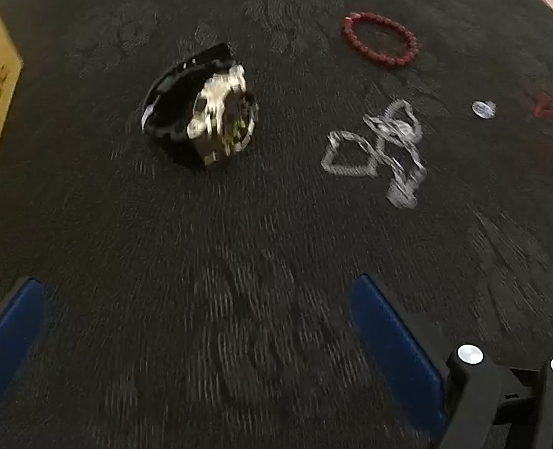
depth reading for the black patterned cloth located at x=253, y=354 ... 181 mm.
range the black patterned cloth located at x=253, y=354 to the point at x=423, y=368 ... 116 mm.
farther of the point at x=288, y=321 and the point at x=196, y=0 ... The point at x=196, y=0.
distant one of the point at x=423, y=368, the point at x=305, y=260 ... The point at x=305, y=260.
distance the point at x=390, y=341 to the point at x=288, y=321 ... 98 mm.
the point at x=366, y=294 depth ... 110 mm.
